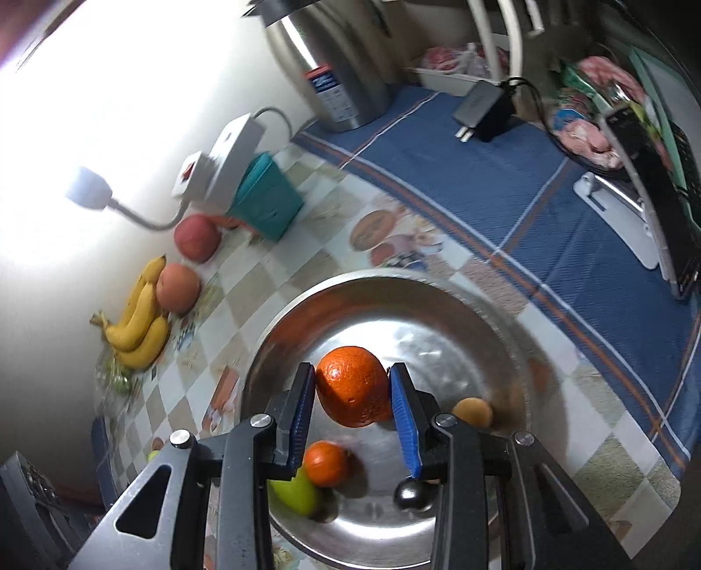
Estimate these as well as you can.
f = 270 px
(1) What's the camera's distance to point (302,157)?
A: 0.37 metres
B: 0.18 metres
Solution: A: 0.37 metres
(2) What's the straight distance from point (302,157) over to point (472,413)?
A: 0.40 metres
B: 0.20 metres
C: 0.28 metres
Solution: A: 0.40 metres
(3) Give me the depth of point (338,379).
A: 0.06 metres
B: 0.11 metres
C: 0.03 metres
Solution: B: 0.11 metres
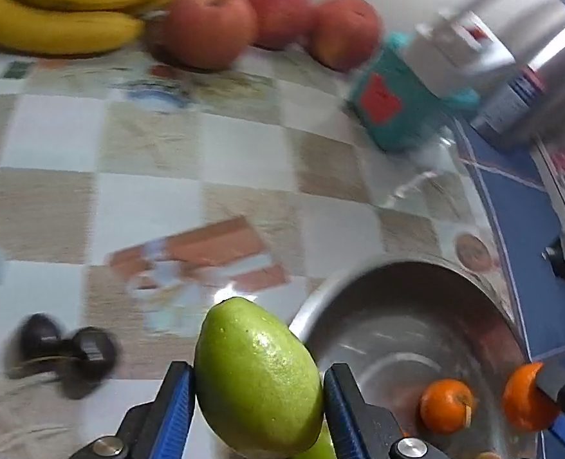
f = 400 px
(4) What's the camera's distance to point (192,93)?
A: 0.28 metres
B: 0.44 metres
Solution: A: 0.28 metres
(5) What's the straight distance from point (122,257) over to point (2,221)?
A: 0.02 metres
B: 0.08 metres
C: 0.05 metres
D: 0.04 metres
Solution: B: 0.08 metres
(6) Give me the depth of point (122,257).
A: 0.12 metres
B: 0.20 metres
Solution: B: 0.20 metres
